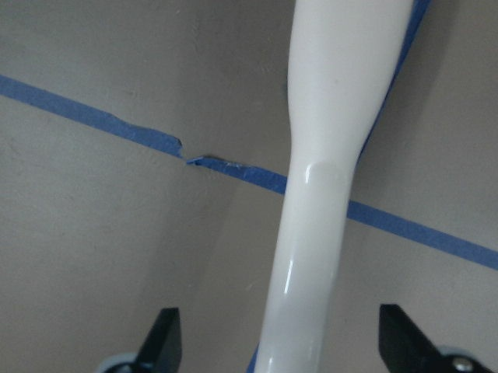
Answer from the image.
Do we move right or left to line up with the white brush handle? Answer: right
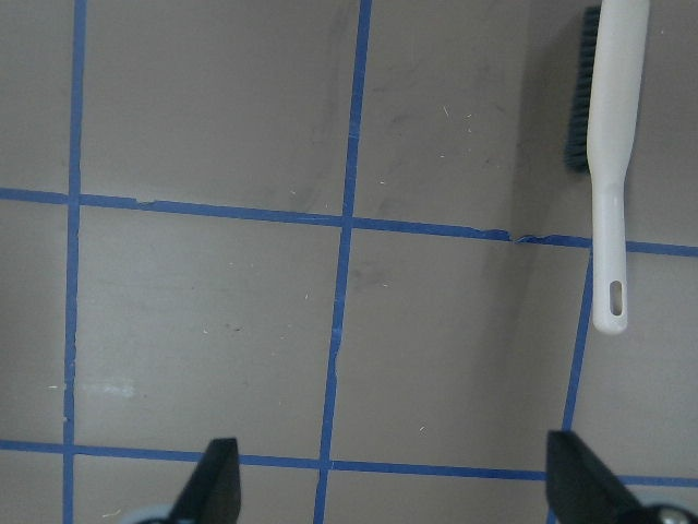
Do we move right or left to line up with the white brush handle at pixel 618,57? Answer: right
